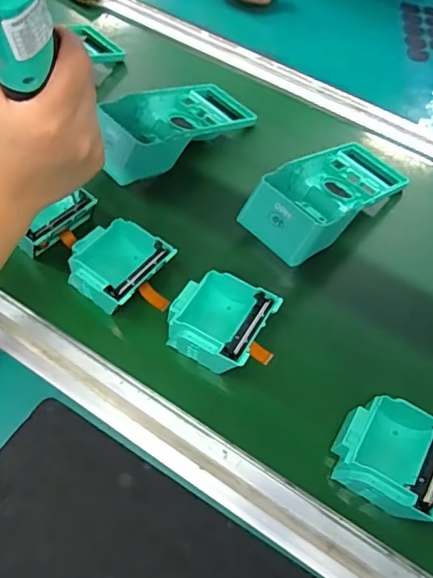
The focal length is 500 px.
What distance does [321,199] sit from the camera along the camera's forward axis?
19.99 inches

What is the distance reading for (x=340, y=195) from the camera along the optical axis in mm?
521

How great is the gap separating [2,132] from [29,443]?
21.9 centimetres

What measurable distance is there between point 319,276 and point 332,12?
0.462 metres

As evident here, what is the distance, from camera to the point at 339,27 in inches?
28.38

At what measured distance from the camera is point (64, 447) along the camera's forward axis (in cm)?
36.7

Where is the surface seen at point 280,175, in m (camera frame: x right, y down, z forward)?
(0.064, -0.113, 0.506)

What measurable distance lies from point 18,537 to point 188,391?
0.174 metres

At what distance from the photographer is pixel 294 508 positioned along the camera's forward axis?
1.175ft

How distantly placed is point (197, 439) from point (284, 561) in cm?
10.6

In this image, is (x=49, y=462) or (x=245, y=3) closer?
(x=49, y=462)

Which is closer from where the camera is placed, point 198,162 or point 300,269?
point 300,269

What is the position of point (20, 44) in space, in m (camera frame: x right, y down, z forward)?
(-0.106, -0.132, 0.281)

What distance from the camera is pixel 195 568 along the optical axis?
32.7 centimetres

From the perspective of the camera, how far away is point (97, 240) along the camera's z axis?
17.71 inches

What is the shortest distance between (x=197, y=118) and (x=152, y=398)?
1.078 feet

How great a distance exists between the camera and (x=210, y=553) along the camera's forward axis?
332 millimetres

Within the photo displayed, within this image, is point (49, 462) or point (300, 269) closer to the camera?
point (49, 462)

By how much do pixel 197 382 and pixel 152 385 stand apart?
1.61 inches

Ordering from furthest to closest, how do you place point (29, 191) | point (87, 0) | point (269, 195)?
1. point (87, 0)
2. point (269, 195)
3. point (29, 191)

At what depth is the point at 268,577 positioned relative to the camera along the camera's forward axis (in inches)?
12.77

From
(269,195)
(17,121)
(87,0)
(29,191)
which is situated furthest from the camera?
(87,0)

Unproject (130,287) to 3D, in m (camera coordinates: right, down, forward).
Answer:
(-0.072, -0.001, 0.421)
